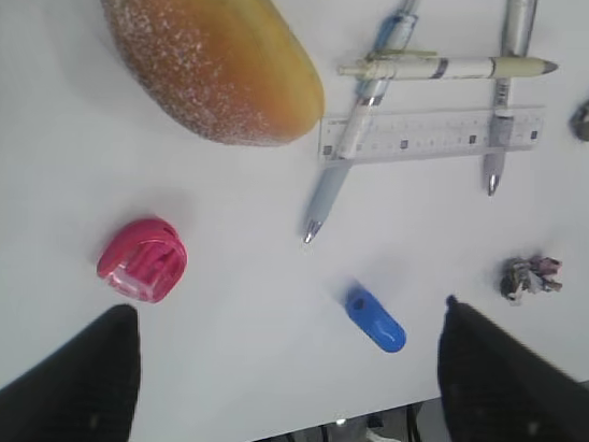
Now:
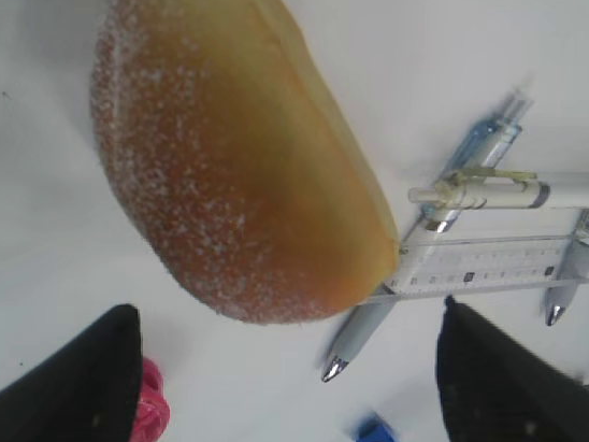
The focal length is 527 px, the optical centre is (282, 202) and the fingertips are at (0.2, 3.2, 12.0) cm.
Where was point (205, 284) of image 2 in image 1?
[184, 93]
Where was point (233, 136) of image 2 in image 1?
out of view
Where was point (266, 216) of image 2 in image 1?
[214, 43]
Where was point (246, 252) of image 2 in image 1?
[206, 68]
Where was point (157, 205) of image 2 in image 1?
[147, 40]
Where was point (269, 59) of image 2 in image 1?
out of view
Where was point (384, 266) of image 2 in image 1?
[311, 97]
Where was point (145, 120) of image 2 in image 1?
out of view
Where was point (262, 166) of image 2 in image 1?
[206, 7]
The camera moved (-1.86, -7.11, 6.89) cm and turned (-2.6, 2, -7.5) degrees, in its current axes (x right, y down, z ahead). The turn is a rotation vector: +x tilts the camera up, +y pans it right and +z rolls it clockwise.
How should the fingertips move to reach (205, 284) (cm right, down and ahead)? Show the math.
Same point in image 1: (184, 93)
Lens distortion: small
Corrected for the turn = (184, 93) rotated by (2.6, -2, 7.5) degrees = (181, 54)
Disparity in y = 54 − 284 = -230 px
Pixels from centre = 54 − 202 = -148 px
Depth = (focal length × move down − pixels from centre × move ahead) / disparity = (527 × (-7.11) − (-148) × 6.89) / (-230) = (-3746.97 − (-1019.72)) / (-230) = -2727.25 / (-230) = 11.9 cm
Right of the camera = (x − centre x) × depth / focal length = (205 − 282) × 11.9 / 527 = -1.7 cm
Down from the camera = (y − centre y) × depth / focal length = (284 − 202) × 11.9 / 527 = 1.9 cm
Offset = (right, down, depth) − fingertips = (-1.7, 1.9, 11.9) − (0.2, 3.2, 12.0) = (-1.9, -1.3, -0.1) cm
If I closed now, would that point be between the fingertips? maybe
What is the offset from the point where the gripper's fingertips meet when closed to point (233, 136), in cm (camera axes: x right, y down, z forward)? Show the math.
Same point in image 1: out of view, so can't triangulate
Depth by eye ≈ 10.7 cm
Right of the camera = (x − centre x) × depth / focal length = (233 − 282) × 10.7 / 527 = -1.0 cm
Down from the camera = (y − centre y) × depth / focal length = (136 − 202) × 10.7 / 527 = -1.3 cm
Offset = (right, down, depth) − fingertips = (-1.0, -1.3, 10.7) − (0.2, 3.2, 12.0) = (-1.2, -4.5, -1.3) cm
If I closed now, would that point be between the fingertips? no
